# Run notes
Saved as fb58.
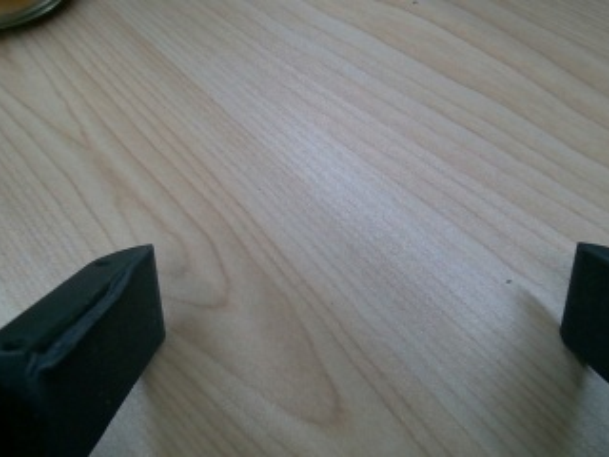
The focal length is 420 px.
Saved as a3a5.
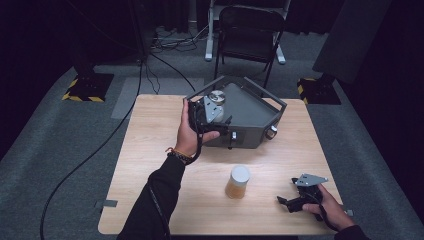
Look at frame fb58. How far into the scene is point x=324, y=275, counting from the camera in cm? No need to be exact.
11 cm
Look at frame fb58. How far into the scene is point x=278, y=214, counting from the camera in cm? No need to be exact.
11 cm
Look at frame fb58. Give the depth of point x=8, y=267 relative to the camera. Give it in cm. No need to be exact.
11 cm
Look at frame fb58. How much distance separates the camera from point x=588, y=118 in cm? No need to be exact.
13 cm
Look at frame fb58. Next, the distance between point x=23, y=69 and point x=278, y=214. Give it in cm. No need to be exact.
10 cm
